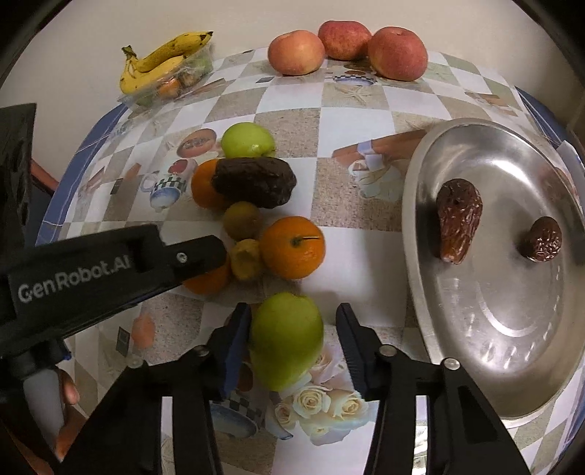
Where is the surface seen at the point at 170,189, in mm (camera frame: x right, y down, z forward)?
(-118, -61, 191)

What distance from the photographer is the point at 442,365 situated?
0.204 feet

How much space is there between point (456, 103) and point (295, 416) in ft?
1.067

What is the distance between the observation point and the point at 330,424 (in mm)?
103

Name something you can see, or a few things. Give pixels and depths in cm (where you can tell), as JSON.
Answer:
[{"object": "green apple", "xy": [287, 340], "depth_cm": 9.6}, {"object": "steel plate", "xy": [494, 329]}, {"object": "dark wrinkled fruit", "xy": [256, 183], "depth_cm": 13.0}]

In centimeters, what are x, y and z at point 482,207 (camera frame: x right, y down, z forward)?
(11.9, -2.7, 10.0)

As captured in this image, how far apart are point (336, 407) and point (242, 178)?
14.8cm

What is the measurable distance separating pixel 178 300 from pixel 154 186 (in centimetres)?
13.1

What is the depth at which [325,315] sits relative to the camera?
0.128 meters

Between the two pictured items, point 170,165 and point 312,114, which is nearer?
point 312,114

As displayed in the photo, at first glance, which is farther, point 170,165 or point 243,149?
point 170,165

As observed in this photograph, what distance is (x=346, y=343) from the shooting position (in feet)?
0.317

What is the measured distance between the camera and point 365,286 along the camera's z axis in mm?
129

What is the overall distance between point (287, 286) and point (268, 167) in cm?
7.4

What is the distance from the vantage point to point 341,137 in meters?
0.166

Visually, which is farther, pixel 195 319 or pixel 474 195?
pixel 195 319

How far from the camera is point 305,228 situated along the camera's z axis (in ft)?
0.394

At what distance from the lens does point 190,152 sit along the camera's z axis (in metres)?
0.202
